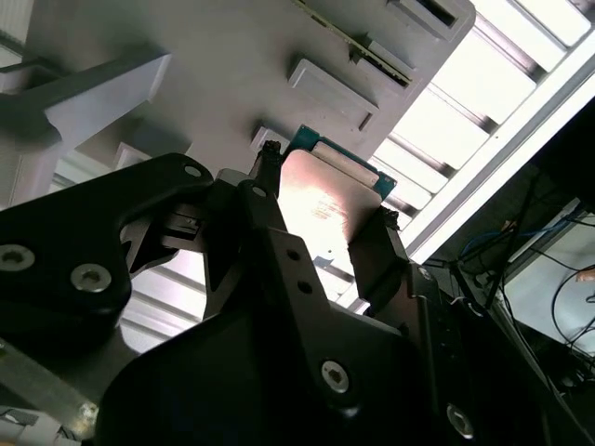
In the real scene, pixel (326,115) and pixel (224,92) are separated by 6.6 cm, point to point.
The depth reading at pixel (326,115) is 23.6 cm.
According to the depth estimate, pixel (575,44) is 22.0 cm from the camera.
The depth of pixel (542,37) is 21.8 cm.
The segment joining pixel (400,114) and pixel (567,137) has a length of 109.4 cm.
